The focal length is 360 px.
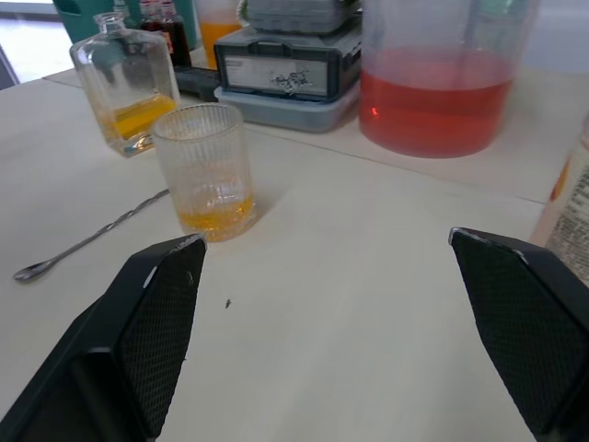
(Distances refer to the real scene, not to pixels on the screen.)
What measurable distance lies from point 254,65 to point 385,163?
0.205m

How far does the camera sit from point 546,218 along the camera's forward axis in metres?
0.223

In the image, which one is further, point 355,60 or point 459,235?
point 355,60

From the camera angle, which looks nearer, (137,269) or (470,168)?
(137,269)

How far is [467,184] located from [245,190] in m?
0.213

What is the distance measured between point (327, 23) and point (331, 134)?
134 millimetres

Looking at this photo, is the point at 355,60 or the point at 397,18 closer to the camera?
the point at 397,18

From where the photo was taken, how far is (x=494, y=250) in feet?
0.266

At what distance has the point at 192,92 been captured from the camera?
55.5 cm

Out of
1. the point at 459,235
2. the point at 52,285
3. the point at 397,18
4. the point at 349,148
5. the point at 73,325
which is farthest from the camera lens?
the point at 349,148

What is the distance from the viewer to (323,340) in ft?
0.726

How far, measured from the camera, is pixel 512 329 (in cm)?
7.5

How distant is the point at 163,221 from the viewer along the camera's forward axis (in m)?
0.322

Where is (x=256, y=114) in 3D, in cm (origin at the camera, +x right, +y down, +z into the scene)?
(-4.8, -13.2, 45.7)

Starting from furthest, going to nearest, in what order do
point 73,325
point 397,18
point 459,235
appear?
point 397,18 → point 459,235 → point 73,325

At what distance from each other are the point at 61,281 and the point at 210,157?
146mm

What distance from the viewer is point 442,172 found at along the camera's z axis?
1.194 feet

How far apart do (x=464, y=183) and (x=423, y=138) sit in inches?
2.55

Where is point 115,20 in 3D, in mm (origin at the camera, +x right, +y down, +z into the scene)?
(-188, -209, 374)

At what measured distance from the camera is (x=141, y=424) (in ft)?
0.210

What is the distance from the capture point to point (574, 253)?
0.684 feet

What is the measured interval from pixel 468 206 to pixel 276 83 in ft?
0.884

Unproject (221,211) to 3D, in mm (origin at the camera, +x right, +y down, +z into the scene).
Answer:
(-58, -6, 286)
